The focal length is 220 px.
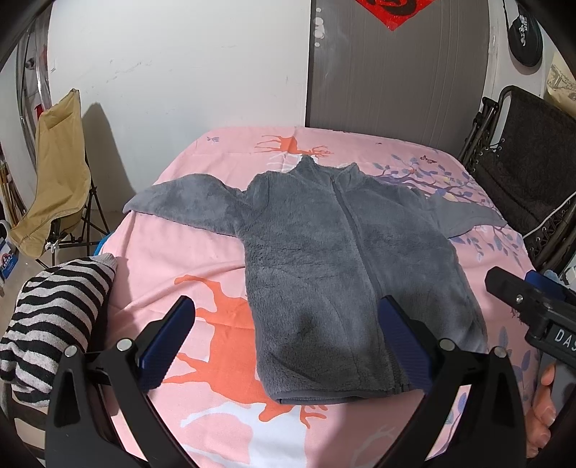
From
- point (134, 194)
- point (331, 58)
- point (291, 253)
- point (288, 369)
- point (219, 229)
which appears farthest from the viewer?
point (134, 194)

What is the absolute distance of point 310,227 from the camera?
1.158ft

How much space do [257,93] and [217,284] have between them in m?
0.739

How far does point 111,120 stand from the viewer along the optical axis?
759 millimetres

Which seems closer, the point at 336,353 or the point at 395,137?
the point at 336,353

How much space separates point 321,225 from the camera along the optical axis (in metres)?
0.356

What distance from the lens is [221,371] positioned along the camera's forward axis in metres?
0.208

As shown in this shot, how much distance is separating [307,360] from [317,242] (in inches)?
7.01

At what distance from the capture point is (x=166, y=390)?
17.9 cm

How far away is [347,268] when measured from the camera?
30.1cm

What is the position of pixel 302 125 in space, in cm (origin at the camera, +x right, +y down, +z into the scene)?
(6.4, -43.7, 79.0)

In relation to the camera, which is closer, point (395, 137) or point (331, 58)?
point (331, 58)

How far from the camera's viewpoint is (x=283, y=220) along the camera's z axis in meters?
0.364

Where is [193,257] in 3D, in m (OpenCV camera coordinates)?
(-0.145, 0.032, 0.327)

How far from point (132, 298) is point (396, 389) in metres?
0.364

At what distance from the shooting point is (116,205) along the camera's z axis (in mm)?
1174

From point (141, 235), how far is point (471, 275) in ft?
2.059

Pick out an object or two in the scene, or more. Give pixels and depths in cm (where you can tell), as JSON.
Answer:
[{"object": "tan folding chair", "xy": [53, 180]}, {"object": "small grey fleece zip jacket", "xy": [335, 259], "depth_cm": 31.2}, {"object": "dark folding chair", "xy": [522, 172]}, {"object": "black-and-white striped garment", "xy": [53, 316]}, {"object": "pink printed sheet", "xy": [180, 259], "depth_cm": 32.3}]
